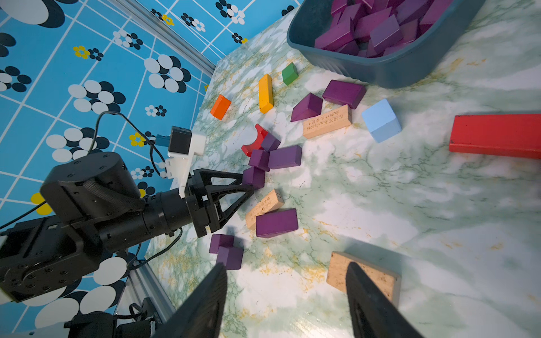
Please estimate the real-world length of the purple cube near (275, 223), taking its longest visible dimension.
6.2 centimetres.
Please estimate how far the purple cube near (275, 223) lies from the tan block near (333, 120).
16.0 centimetres.
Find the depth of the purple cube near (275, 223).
27.3 centimetres.
